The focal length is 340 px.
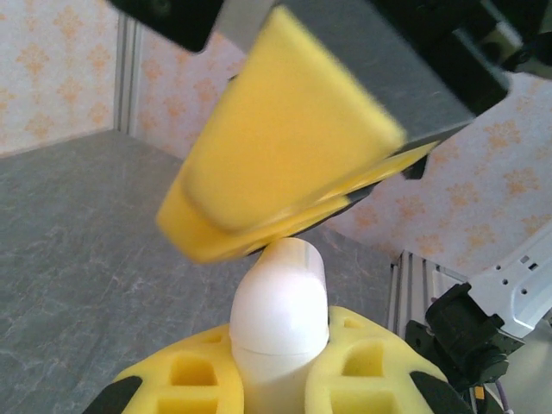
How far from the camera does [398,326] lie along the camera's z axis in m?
0.525

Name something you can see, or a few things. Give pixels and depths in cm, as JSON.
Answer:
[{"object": "glossy white pebble-shaped plastic case", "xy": [279, 315], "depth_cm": 6.8}]

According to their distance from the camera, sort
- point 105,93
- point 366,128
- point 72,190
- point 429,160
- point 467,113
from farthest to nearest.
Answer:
point 105,93, point 429,160, point 72,190, point 467,113, point 366,128

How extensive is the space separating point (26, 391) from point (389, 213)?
0.633 meters

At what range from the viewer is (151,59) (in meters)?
0.760

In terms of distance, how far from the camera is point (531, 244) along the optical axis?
34.3 cm

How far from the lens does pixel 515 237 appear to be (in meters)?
0.634

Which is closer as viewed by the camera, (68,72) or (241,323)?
(241,323)

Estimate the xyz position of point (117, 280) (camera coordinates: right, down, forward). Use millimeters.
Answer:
(-203, 96, 445)

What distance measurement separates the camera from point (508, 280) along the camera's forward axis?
350 mm

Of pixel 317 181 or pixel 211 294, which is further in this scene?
pixel 211 294

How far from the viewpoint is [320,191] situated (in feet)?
0.196

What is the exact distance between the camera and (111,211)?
558 millimetres

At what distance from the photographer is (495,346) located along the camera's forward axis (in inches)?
13.67

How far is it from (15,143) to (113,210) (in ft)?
0.834

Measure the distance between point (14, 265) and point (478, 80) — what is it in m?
0.511

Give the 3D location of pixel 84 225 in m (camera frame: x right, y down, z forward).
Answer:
(-0.285, 0.027, 0.512)

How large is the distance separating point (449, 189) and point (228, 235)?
0.675 m
